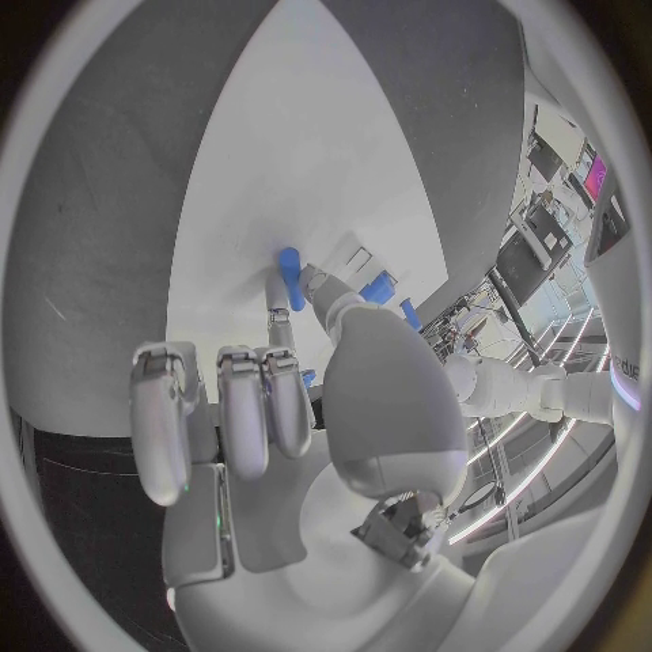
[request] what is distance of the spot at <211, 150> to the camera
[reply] Around 0.060 meters.
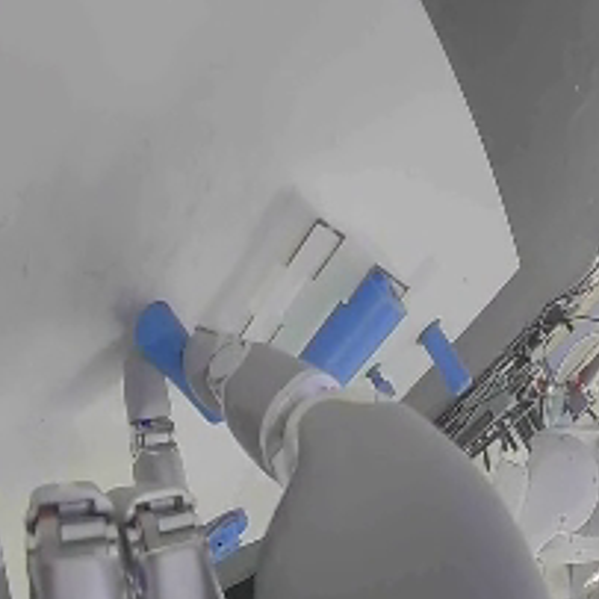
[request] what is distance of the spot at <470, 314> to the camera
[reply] Around 0.331 meters.
